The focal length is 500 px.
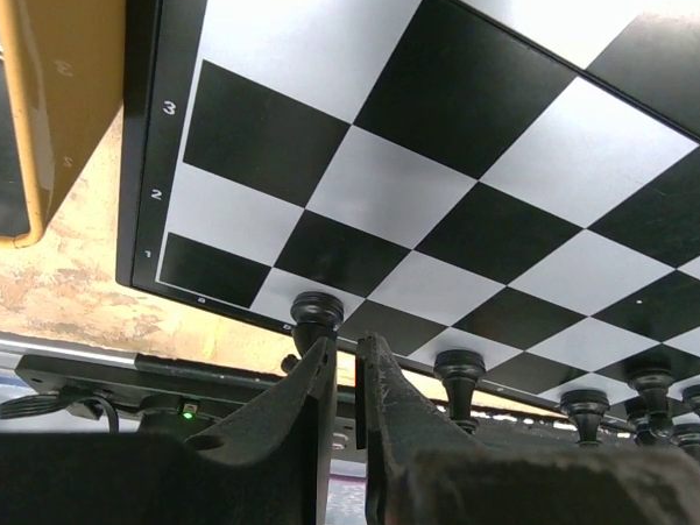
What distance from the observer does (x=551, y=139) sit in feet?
0.325

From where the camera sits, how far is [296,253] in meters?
0.146

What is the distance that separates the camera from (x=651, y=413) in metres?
0.169

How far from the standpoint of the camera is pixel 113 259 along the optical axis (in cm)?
19.7

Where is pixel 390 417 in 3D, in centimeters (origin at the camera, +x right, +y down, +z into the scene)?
(0.7, 2.6, 8.4)

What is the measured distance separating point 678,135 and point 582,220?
0.029m

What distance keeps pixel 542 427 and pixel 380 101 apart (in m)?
0.248

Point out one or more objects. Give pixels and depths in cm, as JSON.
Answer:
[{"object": "board", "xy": [142, 118], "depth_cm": 11.3}, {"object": "black pawn", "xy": [317, 312], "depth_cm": 16.6}, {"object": "yellow box", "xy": [54, 94], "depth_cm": 7.5}]

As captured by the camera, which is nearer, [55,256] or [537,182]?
[537,182]

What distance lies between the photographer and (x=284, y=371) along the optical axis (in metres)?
0.265

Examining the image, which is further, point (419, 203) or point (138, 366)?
point (138, 366)

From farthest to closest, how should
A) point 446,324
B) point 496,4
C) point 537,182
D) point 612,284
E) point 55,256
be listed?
point 55,256, point 446,324, point 612,284, point 537,182, point 496,4

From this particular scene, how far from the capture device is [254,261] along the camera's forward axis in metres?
0.153

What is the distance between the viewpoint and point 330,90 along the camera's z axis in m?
0.098

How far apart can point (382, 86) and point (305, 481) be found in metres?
0.071

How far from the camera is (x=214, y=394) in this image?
0.942 ft

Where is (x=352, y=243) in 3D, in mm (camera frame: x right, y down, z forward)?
(1, -5, 138)

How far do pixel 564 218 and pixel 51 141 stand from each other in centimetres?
10.5
